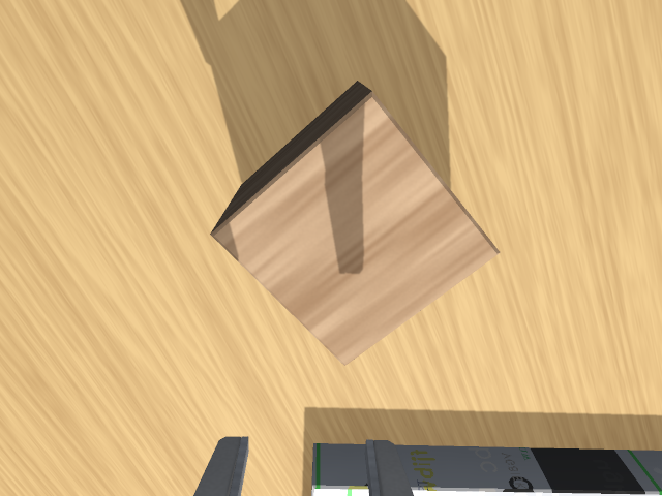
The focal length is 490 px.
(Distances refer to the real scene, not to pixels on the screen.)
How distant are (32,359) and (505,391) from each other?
18.5 centimetres

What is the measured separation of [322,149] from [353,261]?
0.028 metres

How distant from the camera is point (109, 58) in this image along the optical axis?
0.148 m

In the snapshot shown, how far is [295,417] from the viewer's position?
0.652 ft

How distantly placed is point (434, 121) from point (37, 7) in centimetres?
12.3

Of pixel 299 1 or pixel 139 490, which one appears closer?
pixel 299 1

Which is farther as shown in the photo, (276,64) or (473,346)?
(473,346)

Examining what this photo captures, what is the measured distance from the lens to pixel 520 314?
18.3cm

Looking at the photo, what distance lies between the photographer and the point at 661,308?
0.183m

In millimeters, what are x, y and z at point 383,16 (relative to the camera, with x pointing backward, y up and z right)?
(-145, 69, 15)

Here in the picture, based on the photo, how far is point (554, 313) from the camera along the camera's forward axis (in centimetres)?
18.3

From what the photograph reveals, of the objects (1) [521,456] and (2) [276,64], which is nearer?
(2) [276,64]

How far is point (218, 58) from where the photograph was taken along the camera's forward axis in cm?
14.8

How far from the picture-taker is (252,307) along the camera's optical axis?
0.180 m

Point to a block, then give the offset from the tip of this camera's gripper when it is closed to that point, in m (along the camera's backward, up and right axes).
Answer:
(352, 226), offset (-0.015, 0.046, 0.010)

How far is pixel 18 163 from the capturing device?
0.522 feet

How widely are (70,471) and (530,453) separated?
193 mm

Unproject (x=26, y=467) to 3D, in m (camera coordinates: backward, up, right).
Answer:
(-0.206, -0.093, -0.129)
